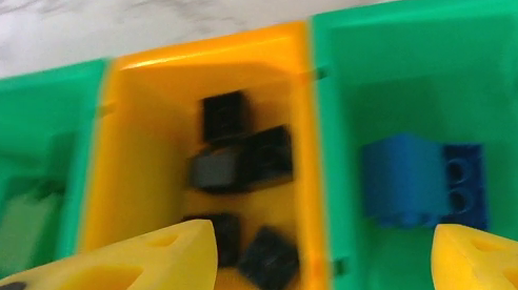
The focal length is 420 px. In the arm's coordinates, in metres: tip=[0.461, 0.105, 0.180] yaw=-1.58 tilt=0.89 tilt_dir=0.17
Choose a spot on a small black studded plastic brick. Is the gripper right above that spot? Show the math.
Small black studded plastic brick: at (270, 262)
Spot straight below the gripper: (388, 265)
Offset right in the picture ≈ -0.064 m
Offset up in the picture ≈ 0.001 m
Picture right, in the arm's axes = (cos(yaw), sin(yaw)) = (cos(-1.58), sin(-1.58)) = (-0.009, -1.000)
Picture up, in the arm's axes = (-sin(yaw), cos(yaw)) = (1.000, -0.009)
Move = offset right * picture right + offset up * picture up = -0.064 * (-0.009, -1.000) + 0.001 * (1.000, -0.009) = (0.002, 0.064) m
Goal = tip + move = (0.461, 0.105) + (0.002, 0.064) = (0.463, 0.169) m
Length of the move = sqrt(0.002^2 + 0.064^2) = 0.064 m
Lined up (within 0.02 m)? 0.064 >= 0.02, so no
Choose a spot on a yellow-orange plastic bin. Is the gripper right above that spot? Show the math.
Yellow-orange plastic bin: at (150, 122)
Spot straight below the gripper: (388, 265)
Offset right in the picture ≈ -0.134 m
Offset up in the picture ≈ 0.080 m
Picture right, in the arm's axes = (cos(yaw), sin(yaw)) = (cos(-1.58), sin(-1.58)) = (-0.009, -1.000)
Picture up, in the arm's axes = (-sin(yaw), cos(yaw)) = (1.000, -0.009)
Move = offset right * picture right + offset up * picture up = -0.134 * (-0.009, -1.000) + 0.080 * (1.000, -0.009) = (0.081, 0.133) m
Goal = tip + move = (0.461, 0.105) + (0.081, 0.133) = (0.542, 0.238) m
Length of the move = sqrt(0.081^2 + 0.133^2) = 0.156 m
Lined up (within 0.02 m)? 0.156 >= 0.02, so no
